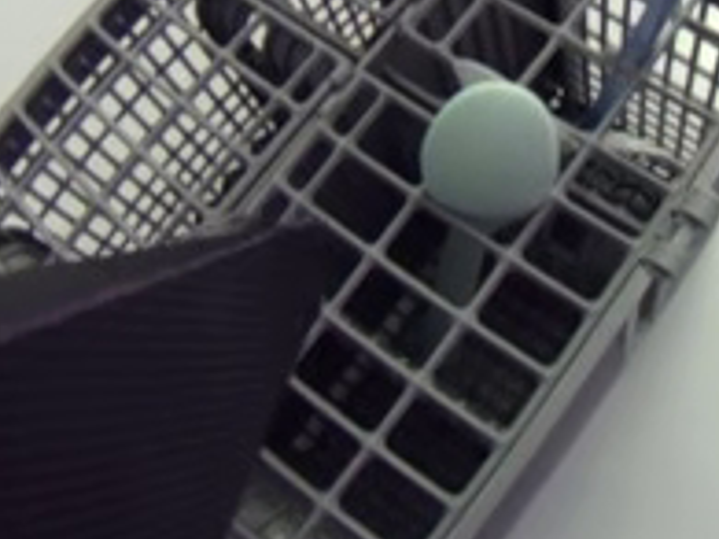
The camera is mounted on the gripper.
Query: Now determine: the basket @ (178,9) or the spot at pixel (156,341), which is farther from the camera? Answer in a sentence.
Result: Of the basket @ (178,9) and the spot at pixel (156,341), the one sitting further away is the basket @ (178,9).
Query: From where the camera sits, does the spot at pixel (167,393) lie nearer than the spot at pixel (385,304)?
Result: yes
Query: Of the two, the spot at pixel (38,489) and the spot at pixel (462,271), which one is farther back? Answer in a sentence.
Result: In terms of distance to the camera, between the spot at pixel (38,489) and the spot at pixel (462,271) the larger belongs to the spot at pixel (462,271).
Query: how far away is the spot at pixel (182,385) from the camera in this shot
Round it. Answer in a sentence.
Result: Along the camera's viewing axis, the spot at pixel (182,385) is 8 cm out.
Query: I want to know how far the spot at pixel (462,271) is from the basket @ (178,9). Round it. Answer in a sentence.
Result: The straight-line distance between the spot at pixel (462,271) and the basket @ (178,9) is 10 cm.
Query: Depth estimate for the spot at pixel (160,537), please. Round it. Answer in a sentence.
Result: The spot at pixel (160,537) is at a depth of 8 cm.
